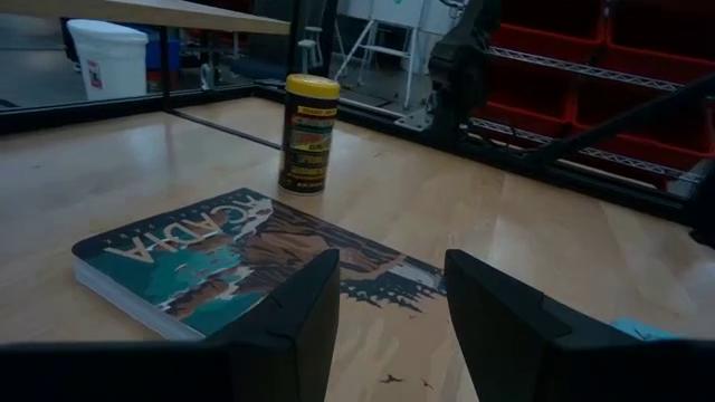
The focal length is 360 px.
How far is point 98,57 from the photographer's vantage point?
7.675 ft

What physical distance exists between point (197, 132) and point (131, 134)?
0.074 meters

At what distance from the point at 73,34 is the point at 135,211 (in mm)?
2879

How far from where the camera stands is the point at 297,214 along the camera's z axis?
12.37 inches

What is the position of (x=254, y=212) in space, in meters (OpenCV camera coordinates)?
(-0.089, 0.007, 0.302)

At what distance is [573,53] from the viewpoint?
4.489ft

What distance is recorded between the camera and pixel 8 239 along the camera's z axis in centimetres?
23.1

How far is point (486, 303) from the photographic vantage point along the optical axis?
0.079 meters

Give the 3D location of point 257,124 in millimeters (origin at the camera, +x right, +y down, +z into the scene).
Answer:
(-154, -119, 540)

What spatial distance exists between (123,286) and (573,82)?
1703 mm

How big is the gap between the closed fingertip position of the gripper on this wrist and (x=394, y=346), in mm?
112

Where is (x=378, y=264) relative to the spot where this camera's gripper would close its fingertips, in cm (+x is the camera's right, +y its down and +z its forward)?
(0.3, 2.6, 16.2)

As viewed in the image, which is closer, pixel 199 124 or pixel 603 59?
pixel 199 124

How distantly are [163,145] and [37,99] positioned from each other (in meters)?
2.981

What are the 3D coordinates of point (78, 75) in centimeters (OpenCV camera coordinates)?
(-253.4, -115.8, 321.7)

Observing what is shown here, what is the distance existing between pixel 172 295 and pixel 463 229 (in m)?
0.262

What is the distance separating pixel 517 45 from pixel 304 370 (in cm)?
167.1

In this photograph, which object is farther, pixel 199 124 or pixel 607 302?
pixel 199 124

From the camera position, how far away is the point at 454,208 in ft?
1.304

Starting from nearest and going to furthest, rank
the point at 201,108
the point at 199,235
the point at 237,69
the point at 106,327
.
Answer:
the point at 106,327, the point at 199,235, the point at 201,108, the point at 237,69

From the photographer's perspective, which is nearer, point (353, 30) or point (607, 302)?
point (607, 302)

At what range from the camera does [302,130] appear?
0.333 metres

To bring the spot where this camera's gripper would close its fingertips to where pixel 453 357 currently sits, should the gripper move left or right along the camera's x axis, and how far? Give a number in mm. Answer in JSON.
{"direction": "right", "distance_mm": 43}

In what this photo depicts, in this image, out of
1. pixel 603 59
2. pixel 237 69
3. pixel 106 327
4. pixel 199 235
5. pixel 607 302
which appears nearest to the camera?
pixel 106 327

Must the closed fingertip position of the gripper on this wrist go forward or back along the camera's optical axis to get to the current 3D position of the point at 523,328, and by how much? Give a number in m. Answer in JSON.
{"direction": "back", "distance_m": 0.045}

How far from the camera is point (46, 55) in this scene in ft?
11.875

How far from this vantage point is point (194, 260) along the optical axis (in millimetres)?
228
